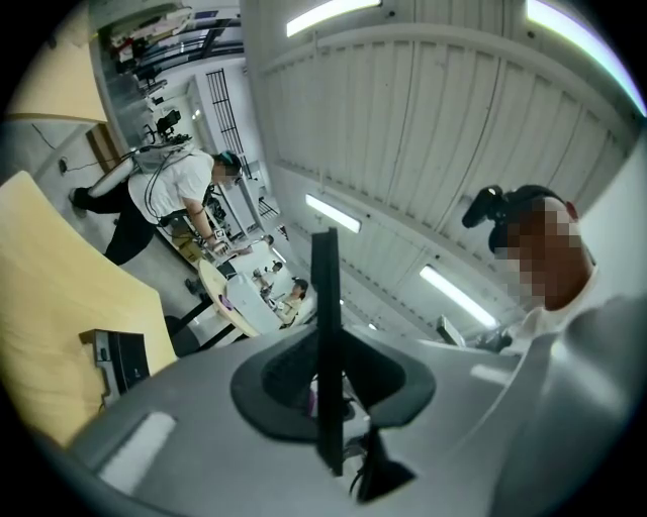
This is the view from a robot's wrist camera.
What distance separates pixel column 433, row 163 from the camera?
Approx. 3.9 feet
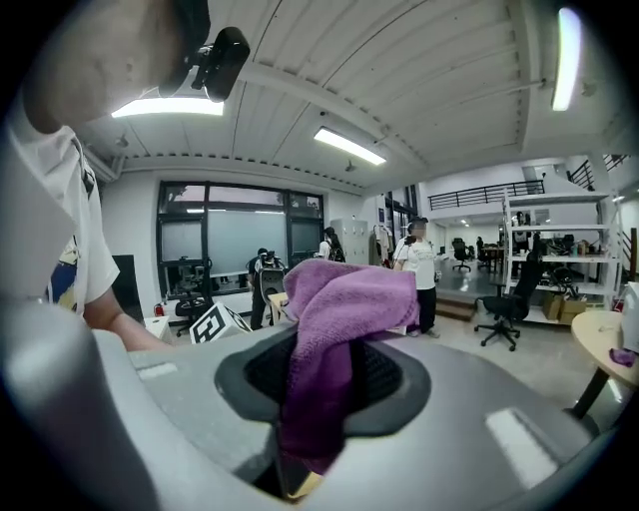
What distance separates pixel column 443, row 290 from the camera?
Approx. 8.3 feet
